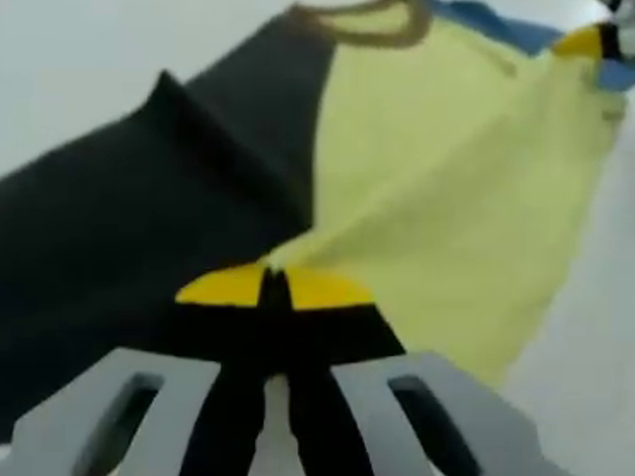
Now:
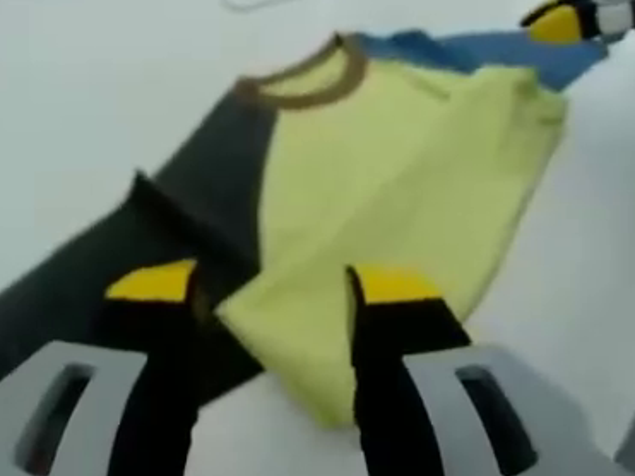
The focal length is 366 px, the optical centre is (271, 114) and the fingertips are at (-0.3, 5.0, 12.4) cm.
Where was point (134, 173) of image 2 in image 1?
[160, 74]
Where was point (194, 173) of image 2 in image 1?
[233, 89]
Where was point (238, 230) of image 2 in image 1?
[285, 164]
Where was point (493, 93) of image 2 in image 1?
[559, 75]
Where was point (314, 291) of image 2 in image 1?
[377, 259]
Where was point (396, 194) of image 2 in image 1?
[465, 160]
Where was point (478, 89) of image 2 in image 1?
[544, 69]
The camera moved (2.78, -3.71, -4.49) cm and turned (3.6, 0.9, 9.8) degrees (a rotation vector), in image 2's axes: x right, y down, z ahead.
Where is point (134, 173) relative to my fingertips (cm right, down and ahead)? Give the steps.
Match in image 1: (160, 74)
Lens distortion: too large to triangulate
Depth ≈ 22.7 cm
Right of the camera ≈ -9.1 cm
Down from the camera ≈ 3.9 cm
From the fingertips = (right, down, depth) − fingertips = (-9.1, 3.9, 22.7) − (-0.3, 5.0, 12.4) = (-8.8, -1.1, 10.3) cm
Is that point where the fingertips would close? no
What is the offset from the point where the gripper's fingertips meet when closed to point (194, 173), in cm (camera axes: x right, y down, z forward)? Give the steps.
Match in image 1: (233, 89)
Lens distortion: small
Without the rotation = (233, 89) rotated by (-3.6, -0.9, -9.8) degrees = (226, 119)
Shift in y = 119 − 173 = -54 px
Pixels from centre = 119 − 114 = 5 px
Depth = (focal length × move down − pixels from centre × move ahead) / shift = (366 × (-3.71) − 5 × (-4.49)) / (-54) = (-1357.86 − (-22.45)) / (-54) = -1335.41 / (-54) = 24.7 cm
Right of the camera ≈ -5.4 cm
Down from the camera ≈ 4.1 cm
From the fingertips = (right, down, depth) − fingertips = (-5.4, 4.1, 24.7) − (-0.3, 5.0, 12.4) = (-5.1, -0.9, 12.3) cm
Is that point where the fingertips would close? no
